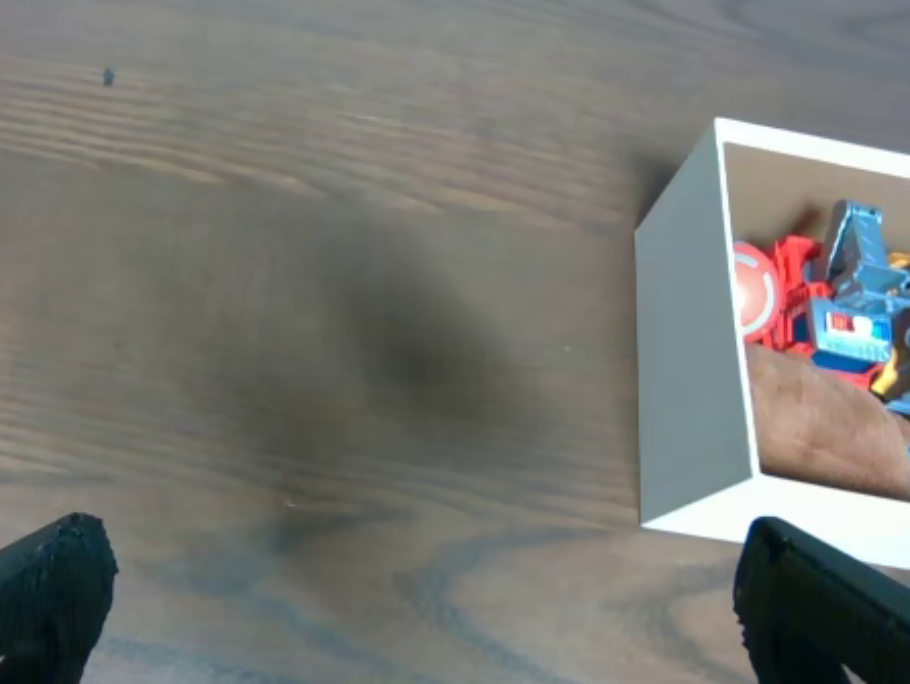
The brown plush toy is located 27.1 cm from the end effector's fingertips.
